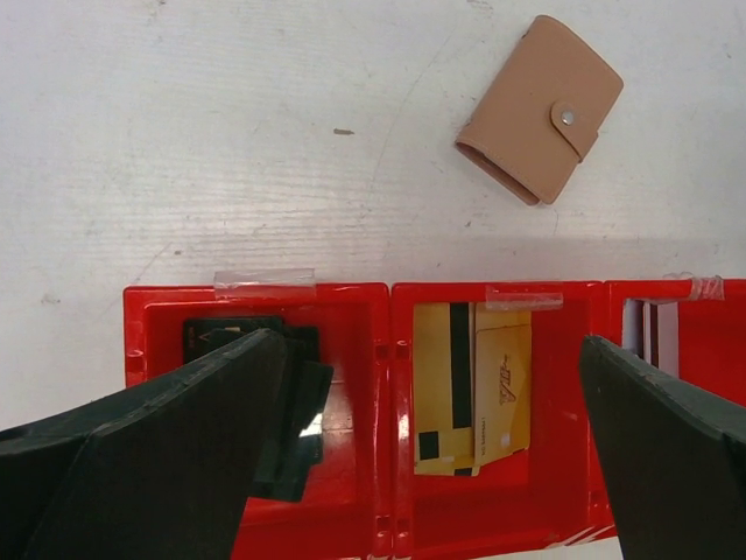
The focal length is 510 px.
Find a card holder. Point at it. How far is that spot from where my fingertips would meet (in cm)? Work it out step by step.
Where the fingertips would meet: at (428, 343), depth ~ 14.9 cm
Card holder: at (526, 137), depth ~ 32.9 cm
Forward = object depth - fingertip depth = 32.9 - 14.9 = 18.0 cm
Right of the fingertips ~ 5.7 cm
Down from the fingertips ~ -11.4 cm
Straight-line distance = sqrt(forward**2 + right**2 + down**2) = sqrt(18.0**2 + 5.7**2 + (-11.4)**2) = 22.1 cm
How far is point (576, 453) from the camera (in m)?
0.300
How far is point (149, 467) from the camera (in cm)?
8.5
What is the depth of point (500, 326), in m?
0.333
